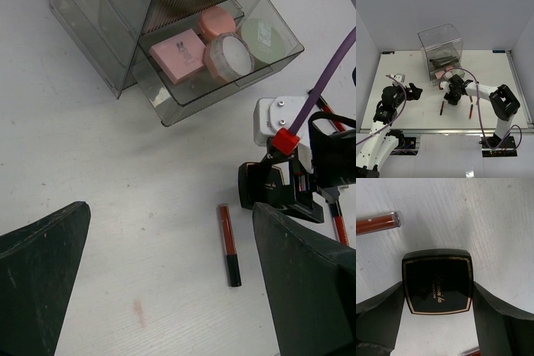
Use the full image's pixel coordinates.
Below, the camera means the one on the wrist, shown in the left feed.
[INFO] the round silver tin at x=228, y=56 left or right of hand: right
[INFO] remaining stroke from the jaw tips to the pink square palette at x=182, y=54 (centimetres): 27
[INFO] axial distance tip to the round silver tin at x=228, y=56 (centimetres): 27
